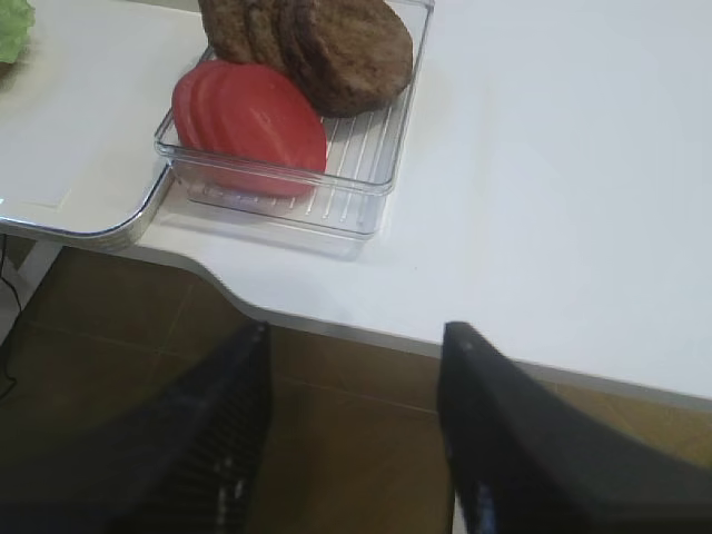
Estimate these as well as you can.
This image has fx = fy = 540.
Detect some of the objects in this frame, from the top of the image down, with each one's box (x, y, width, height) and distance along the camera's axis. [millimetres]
clear plastic tray: [156, 0, 277, 239]; 344 mm
green lettuce leaf: [0, 0, 34, 63]; 387 mm
brown bread slice: [198, 0, 56, 63]; 338 mm
brown bread slice: [245, 0, 42, 73]; 349 mm
brown bread slice: [290, 0, 123, 117]; 360 mm
brown bread slice: [278, 0, 50, 115]; 348 mm
metal-rimmed white tray: [0, 0, 206, 249]; 391 mm
red tomato slice: [174, 60, 152, 137]; 305 mm

